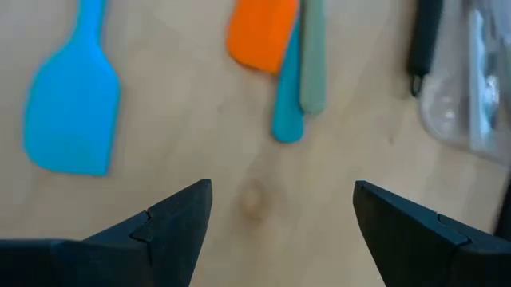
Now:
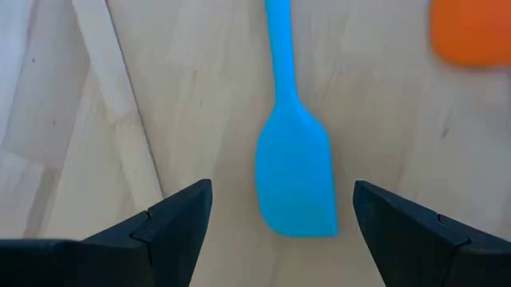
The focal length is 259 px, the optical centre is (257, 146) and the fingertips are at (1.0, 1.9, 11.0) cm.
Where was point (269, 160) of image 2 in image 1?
[48, 88]
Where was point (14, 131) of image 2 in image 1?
out of view
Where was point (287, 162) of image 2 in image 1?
[69, 96]
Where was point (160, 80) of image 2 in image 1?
out of view
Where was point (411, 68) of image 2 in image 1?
[205, 53]
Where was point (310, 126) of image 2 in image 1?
[104, 72]
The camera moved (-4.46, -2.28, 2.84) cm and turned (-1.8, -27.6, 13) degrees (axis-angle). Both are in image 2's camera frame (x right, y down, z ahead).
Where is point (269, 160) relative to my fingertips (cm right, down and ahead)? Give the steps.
Same point in image 1: (48, 88)
Lens distortion: small
With the camera's turn undone = (48, 88) rotated by (1.8, 27.6, -13) degrees = (198, 119)
Shift in x = 198 − 269 = -71 px
Pixels from centre = 198 − 257 = -59 px
Depth = (focal length × move right − pixels from centre × move ahead) / shift = (259 × (-4.46) − (-59) × 2.84) / (-71) = (-1155.14 − (-167.56)) / (-71) = -987.58 / (-71) = 13.9 cm
Right of the camera = (x − centre x) × depth / focal length = (269 − 257) × 13.9 / 259 = 0.6 cm
Down from the camera = (y − centre y) × depth / focal length = (160 − 146) × 13.9 / 259 = 0.8 cm
Offset = (right, down, depth) − fingertips = (0.6, 0.8, 13.9) − (1.0, 1.9, 11.0) = (-0.4, -1.1, 2.9) cm
Between the fingers? no
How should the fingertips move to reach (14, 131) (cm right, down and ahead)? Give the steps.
Same point in image 1: out of view, so can't triangulate
Depth by eye ≈ 16.4 cm
Right of the camera ≈ -15.6 cm
Down from the camera ≈ -1.0 cm
Offset = (right, down, depth) − fingertips = (-15.6, -1.0, 16.4) − (1.0, 1.9, 11.0) = (-16.6, -2.9, 5.4) cm
Between the fingers? no
